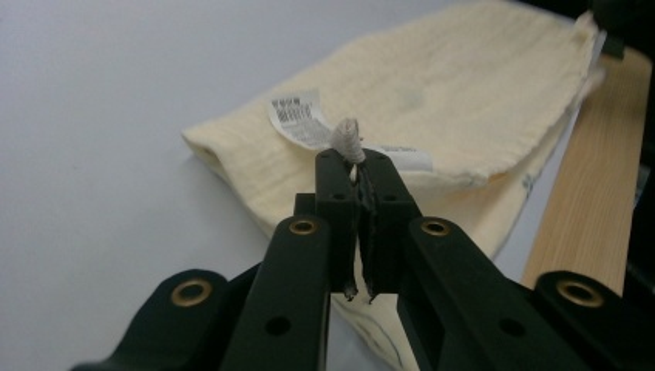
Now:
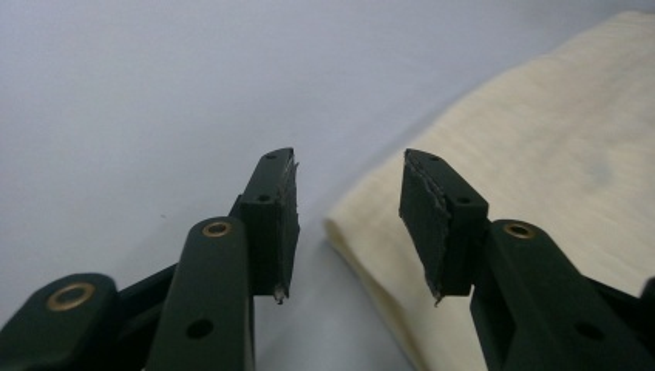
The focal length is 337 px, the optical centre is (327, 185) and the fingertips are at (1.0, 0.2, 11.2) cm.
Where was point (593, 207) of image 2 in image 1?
[406, 120]
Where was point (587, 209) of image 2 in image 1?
[401, 121]
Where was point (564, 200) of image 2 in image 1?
[383, 116]
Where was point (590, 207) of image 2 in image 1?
[403, 120]
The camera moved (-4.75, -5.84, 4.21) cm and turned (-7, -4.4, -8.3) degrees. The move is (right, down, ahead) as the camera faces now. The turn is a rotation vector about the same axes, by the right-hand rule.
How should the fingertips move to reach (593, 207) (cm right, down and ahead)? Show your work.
In image 1: (406, 120)
Lens distortion: small
With the camera's turn undone = (406, 120) rotated by (7, 4.4, 8.3) degrees = (449, 89)
Disparity in x = 449 - 593 = -144 px
Pixels from centre = 449 - 327 = 122 px
Depth = (focal length × move right - pixels from centre × move ahead) / disparity = (337 × (-4.75) - 122 × 4.21) / (-144) = (-1600.75 - 513.62) / (-144) = -2114.37 / (-144) = 14.7 cm
Right of the camera ≈ 11.8 cm
Down from the camera ≈ 1.0 cm
From the fingertips = (right, down, depth) - fingertips = (11.8, 1.0, 14.7) - (1.0, 0.2, 11.2) = (10.8, 0.8, 3.5) cm
Between the fingers? no
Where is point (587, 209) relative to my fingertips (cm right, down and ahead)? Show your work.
In image 1: (401, 121)
Lens distortion: small
With the camera's turn undone = (401, 121) rotated by (7, 4.4, 8.3) degrees = (443, 89)
Disparity in x = 443 - 587 = -144 px
Pixels from centre = 443 - 327 = 116 px
Depth = (focal length × move right - pixels from centre × move ahead) / disparity = (337 × (-4.75) - 116 × 4.21) / (-144) = (-1600.75 - 488.36) / (-144) = -2089.11 / (-144) = 14.5 cm
Right of the camera = (x - centre x) × depth / focal length = (587 - 327) × 14.5 / 337 = 11.2 cm
Down from the camera = (y - centre y) × depth / focal length = (209 - 185) × 14.5 / 337 = 1.0 cm
From the fingertips = (right, down, depth) - fingertips = (11.2, 1.0, 14.5) - (1.0, 0.2, 11.2) = (10.2, 0.8, 3.3) cm
Between the fingers? no
